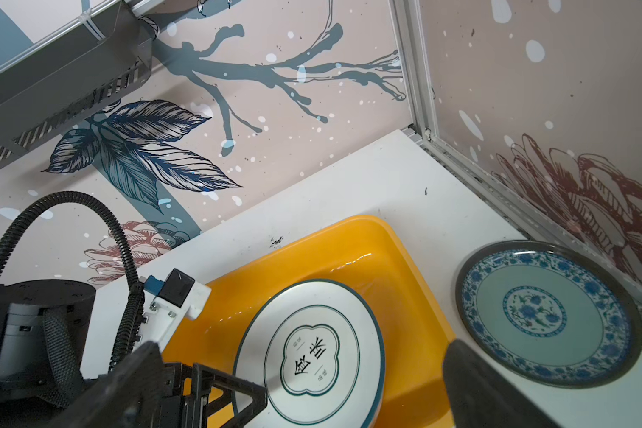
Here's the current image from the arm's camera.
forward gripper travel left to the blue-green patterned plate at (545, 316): 15.6 cm
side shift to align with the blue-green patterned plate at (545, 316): Right 25.7 cm
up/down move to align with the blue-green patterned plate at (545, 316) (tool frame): Down 15.8 cm
